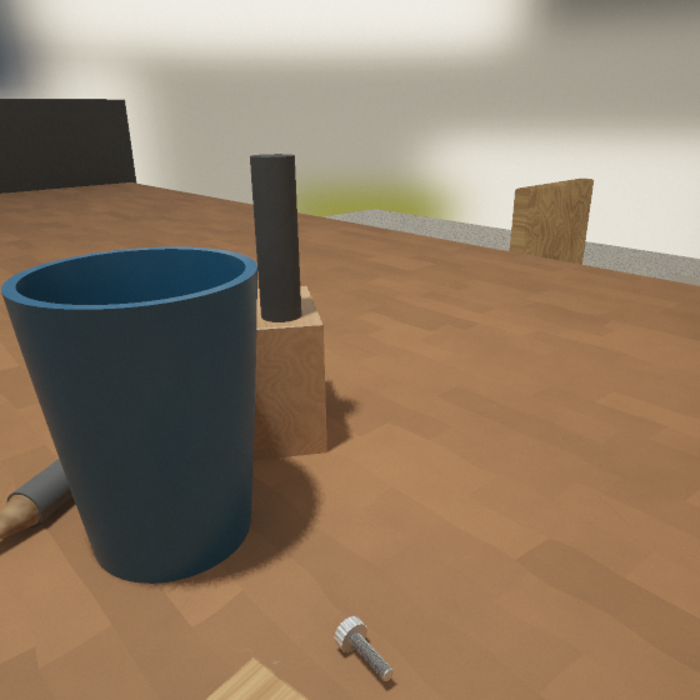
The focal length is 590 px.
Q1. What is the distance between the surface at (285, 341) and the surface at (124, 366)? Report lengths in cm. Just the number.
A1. 9.7

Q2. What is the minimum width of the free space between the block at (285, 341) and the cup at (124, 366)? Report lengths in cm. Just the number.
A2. 1.6

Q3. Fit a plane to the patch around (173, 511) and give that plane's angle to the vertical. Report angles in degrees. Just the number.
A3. 6

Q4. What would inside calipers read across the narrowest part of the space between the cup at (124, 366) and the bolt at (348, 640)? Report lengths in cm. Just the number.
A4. 5.5

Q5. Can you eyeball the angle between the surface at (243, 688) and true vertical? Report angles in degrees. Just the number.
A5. 90

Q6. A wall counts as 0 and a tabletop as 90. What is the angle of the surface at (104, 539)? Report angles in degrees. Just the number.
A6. 6

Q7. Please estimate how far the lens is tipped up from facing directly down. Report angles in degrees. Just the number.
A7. 68

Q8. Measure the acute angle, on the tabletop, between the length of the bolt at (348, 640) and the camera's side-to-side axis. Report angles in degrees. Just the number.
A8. 53

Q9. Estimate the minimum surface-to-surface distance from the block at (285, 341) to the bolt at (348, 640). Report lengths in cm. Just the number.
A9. 10.5

